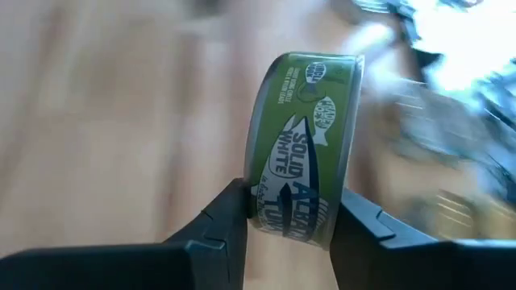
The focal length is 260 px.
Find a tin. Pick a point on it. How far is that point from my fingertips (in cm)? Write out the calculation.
Where the fingertips would meet: at (288, 190), depth ≈ 10.9 cm
Tin: at (301, 128), depth ≈ 8.2 cm
Ahead = object depth - fingertip depth = 8.2 - 10.9 = -2.7 cm
Right of the fingertips ≈ 0.2 cm
Down from the fingertips ≈ -2.4 cm
Straight-line distance = √(ahead² + right² + down²) = √((-2.7)² + 0.2² + (-2.4)²) = 3.6 cm
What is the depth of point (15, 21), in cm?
19.0
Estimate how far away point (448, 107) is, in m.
0.311
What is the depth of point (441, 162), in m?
0.324
